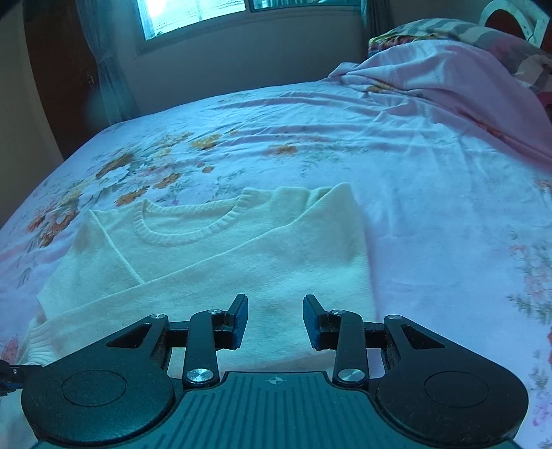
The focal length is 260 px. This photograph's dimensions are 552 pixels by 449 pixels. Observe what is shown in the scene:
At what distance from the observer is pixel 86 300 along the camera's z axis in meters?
0.228

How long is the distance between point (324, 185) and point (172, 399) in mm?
299

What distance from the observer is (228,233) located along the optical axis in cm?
27.9

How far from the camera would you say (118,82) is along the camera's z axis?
4.617ft

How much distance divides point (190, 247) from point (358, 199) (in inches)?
7.75

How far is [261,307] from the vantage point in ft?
0.660

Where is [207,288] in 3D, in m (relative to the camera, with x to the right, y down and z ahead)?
(-0.062, 0.045, 0.227)

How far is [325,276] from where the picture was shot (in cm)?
21.2

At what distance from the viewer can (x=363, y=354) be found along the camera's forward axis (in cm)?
6.6

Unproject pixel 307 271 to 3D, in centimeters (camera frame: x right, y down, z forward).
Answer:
(2.7, 2.8, 21.9)

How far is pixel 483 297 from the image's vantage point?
169 millimetres

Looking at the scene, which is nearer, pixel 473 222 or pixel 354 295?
pixel 354 295

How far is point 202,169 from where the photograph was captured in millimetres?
417

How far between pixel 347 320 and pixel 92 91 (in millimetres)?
2410

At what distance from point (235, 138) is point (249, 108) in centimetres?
25.1

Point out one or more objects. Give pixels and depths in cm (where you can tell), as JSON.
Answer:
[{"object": "sweater", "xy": [214, 255], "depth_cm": 25.9}, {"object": "window", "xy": [193, 13]}]

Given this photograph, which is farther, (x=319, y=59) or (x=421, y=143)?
(x=319, y=59)

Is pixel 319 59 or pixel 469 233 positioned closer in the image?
pixel 469 233
